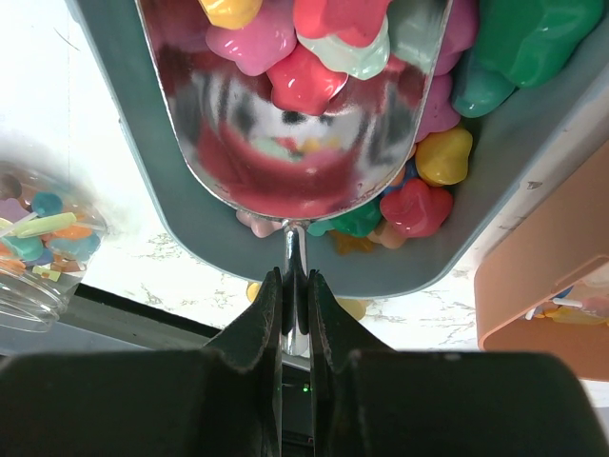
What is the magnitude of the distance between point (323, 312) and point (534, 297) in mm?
88

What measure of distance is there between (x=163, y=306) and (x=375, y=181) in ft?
0.98

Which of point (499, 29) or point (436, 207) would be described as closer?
point (499, 29)

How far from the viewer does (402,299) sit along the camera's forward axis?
0.25 meters

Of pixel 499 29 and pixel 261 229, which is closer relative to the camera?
pixel 499 29

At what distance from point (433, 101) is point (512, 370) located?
84mm

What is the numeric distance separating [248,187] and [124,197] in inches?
5.08

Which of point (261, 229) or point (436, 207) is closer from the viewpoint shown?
point (436, 207)

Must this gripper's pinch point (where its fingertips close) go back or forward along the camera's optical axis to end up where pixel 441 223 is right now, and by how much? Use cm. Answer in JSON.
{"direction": "back", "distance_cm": 2.0}

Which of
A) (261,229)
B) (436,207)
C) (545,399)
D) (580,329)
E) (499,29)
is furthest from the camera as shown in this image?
(580,329)

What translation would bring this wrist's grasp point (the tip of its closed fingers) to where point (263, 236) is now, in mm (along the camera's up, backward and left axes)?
(18, -13, 15)

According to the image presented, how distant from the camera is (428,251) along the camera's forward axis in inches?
5.55

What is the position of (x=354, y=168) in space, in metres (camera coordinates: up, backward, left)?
(0.017, -0.101, -0.014)

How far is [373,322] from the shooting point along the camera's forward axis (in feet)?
0.96

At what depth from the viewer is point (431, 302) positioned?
247 millimetres

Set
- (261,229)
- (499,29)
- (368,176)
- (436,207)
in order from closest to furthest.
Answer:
1. (499,29)
2. (368,176)
3. (436,207)
4. (261,229)

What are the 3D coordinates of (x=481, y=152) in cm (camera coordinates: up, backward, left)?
(2.3, -11.0, -5.3)

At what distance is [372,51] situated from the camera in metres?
0.08

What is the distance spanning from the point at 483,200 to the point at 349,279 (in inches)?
2.79

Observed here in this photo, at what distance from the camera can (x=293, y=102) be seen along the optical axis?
0.10 metres

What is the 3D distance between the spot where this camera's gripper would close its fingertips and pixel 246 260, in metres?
0.03

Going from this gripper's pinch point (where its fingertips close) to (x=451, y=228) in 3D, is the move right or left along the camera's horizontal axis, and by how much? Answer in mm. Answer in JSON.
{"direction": "right", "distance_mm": 52}

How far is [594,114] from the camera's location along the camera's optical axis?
0.12 m

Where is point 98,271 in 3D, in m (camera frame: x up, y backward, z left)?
(-0.035, -0.302, 0.167)

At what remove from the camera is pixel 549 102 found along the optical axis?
8.4 cm

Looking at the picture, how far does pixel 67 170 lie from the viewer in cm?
19.1

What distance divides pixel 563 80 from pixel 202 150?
8.5cm
